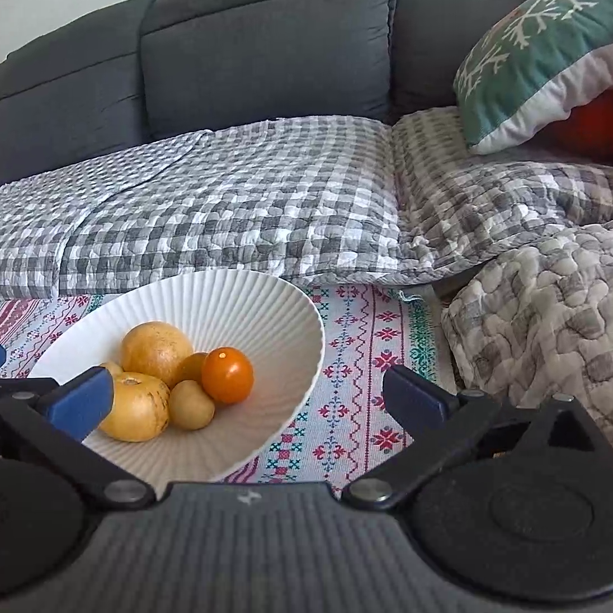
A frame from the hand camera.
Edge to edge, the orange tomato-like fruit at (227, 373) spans 1.2 inches.
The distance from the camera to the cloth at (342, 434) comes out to 8.7 inches.
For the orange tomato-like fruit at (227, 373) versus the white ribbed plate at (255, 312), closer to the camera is the orange tomato-like fruit.
